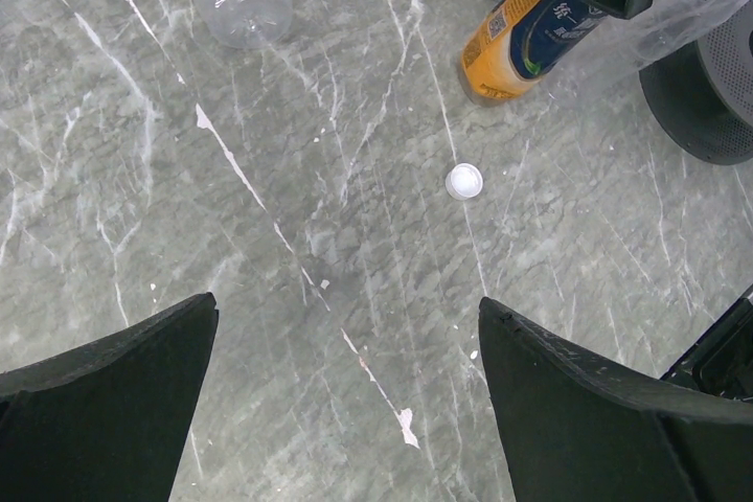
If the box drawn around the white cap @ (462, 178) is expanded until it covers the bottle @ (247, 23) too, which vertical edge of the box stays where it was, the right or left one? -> right
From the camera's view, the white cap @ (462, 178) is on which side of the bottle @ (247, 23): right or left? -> right
